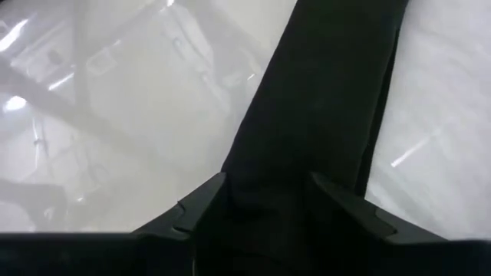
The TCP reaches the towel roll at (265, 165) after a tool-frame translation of 0.001 m left, 0.001 m up and 0.014 m forward.
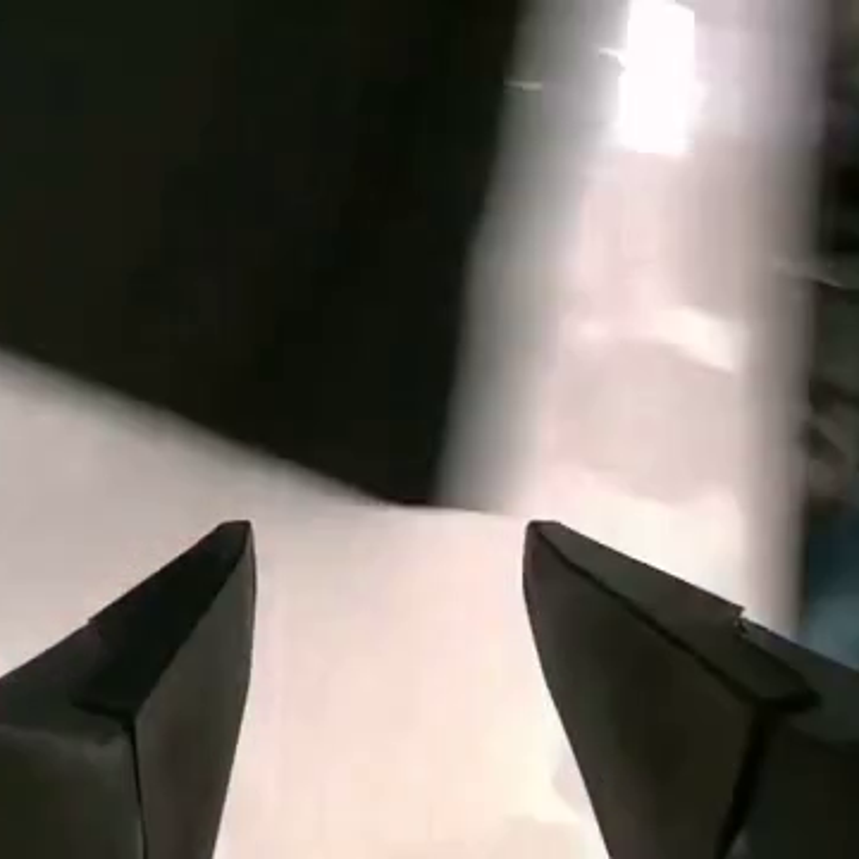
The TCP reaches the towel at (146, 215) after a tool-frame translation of 0.043 m left, 0.045 m up and 0.056 m forward.
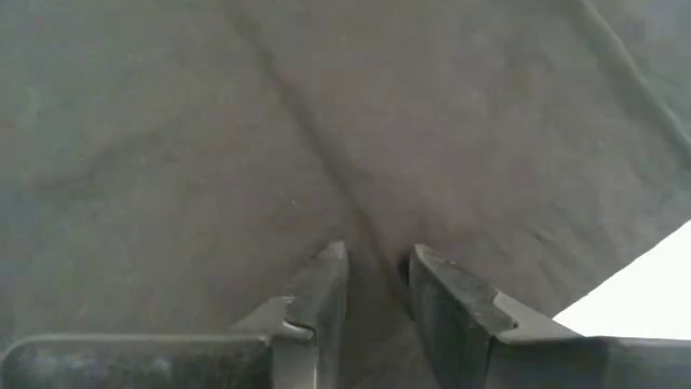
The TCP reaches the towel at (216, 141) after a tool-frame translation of 0.054 m left, 0.032 m up and 0.019 m forward.
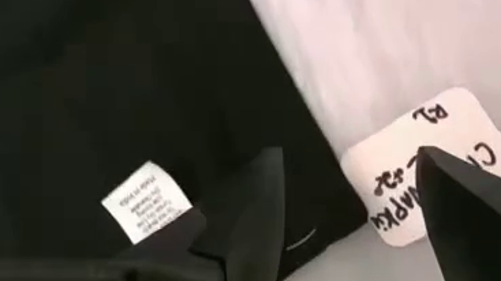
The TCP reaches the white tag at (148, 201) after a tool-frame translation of 0.068 m left, 0.035 m down and 0.040 m forward.
